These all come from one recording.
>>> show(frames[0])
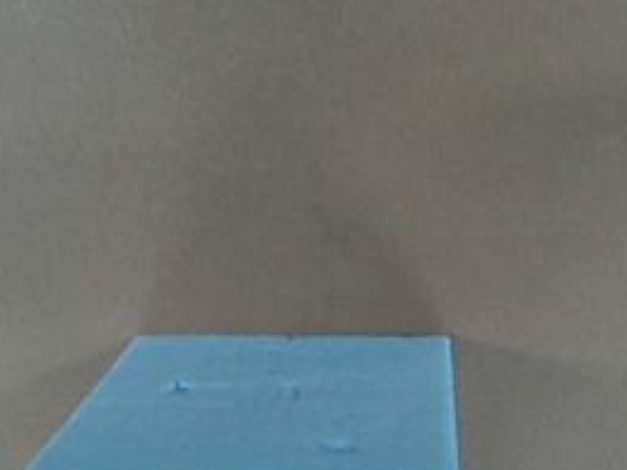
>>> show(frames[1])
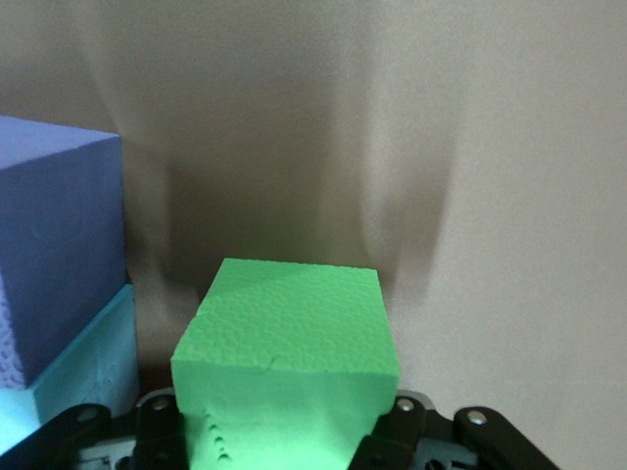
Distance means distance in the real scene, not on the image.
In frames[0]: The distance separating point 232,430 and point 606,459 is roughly 81 millimetres.
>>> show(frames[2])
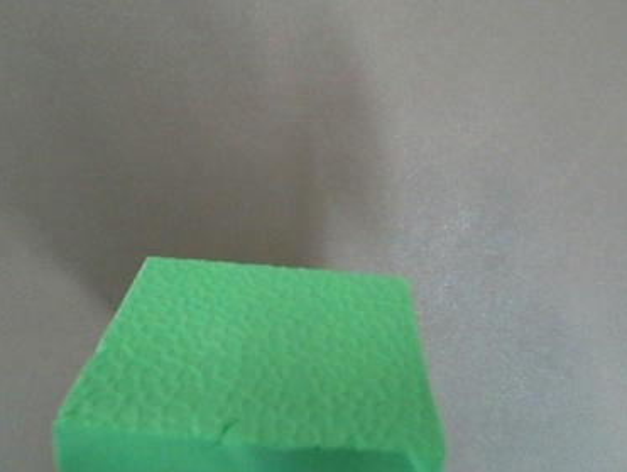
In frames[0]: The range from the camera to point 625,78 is 159 millimetres.
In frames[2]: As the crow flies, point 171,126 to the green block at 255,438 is 112 millimetres.
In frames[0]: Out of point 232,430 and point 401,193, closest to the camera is point 232,430.
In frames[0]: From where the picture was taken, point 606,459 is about 176 millimetres away.
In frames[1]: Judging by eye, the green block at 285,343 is 105 millimetres from the camera.
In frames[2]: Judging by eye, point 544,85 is 185 millimetres from the camera.
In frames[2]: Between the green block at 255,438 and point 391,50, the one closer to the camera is the green block at 255,438.
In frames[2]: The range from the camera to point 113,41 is 178 millimetres.
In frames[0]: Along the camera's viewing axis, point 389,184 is 167 millimetres out.
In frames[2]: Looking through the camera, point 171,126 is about 186 millimetres away.
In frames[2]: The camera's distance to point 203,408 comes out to 102 millimetres.
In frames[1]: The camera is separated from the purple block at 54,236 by 104 millimetres.
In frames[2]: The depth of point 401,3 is 177 millimetres.
